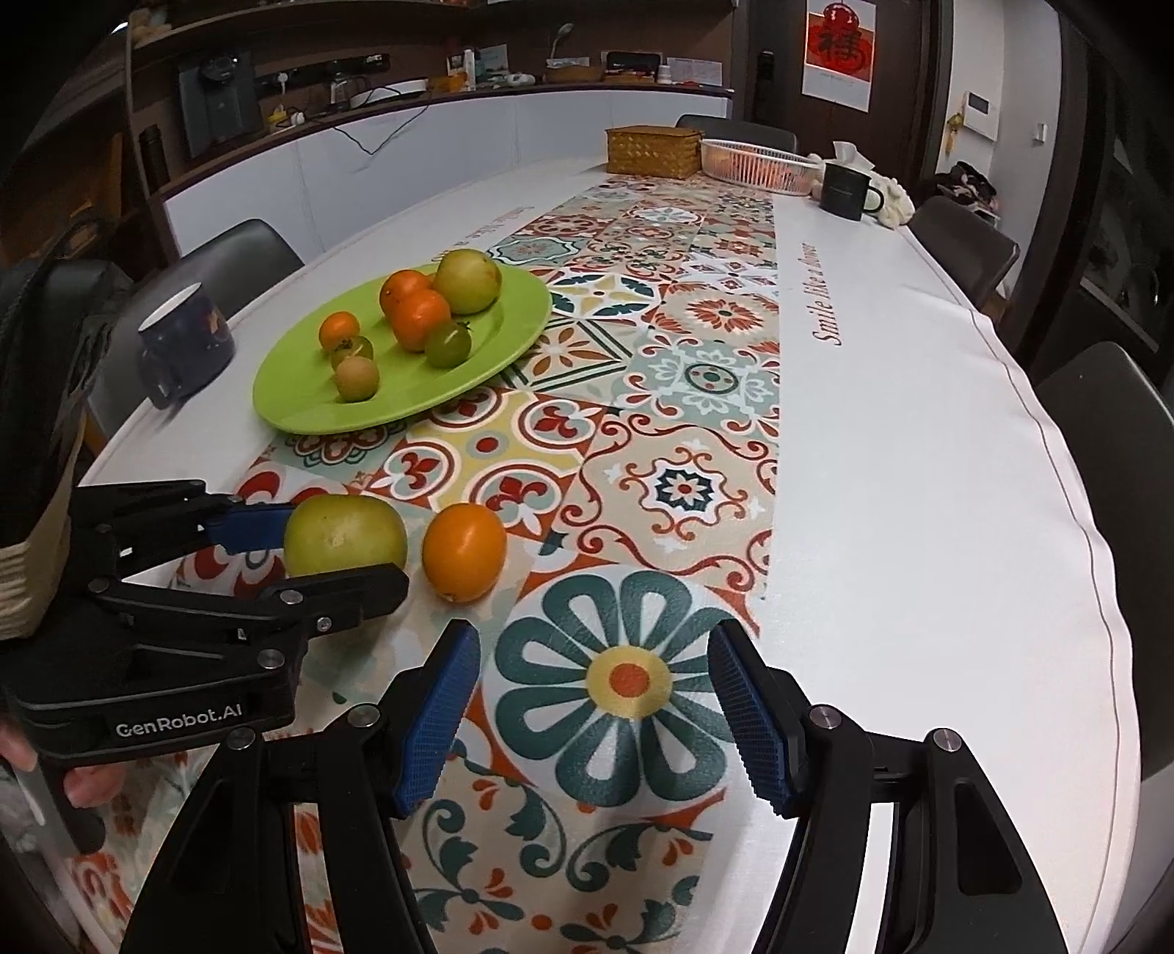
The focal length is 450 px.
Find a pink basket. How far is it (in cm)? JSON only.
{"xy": [739, 164], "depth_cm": 63.3}
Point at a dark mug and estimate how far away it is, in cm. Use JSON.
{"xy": [845, 187], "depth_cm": 54.4}
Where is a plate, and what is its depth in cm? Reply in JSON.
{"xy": [295, 395], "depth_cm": 24.0}
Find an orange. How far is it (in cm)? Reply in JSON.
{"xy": [462, 551], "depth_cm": 15.1}
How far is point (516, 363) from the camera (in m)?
0.26
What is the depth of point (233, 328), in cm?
36.2
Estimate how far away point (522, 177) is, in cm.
69.1
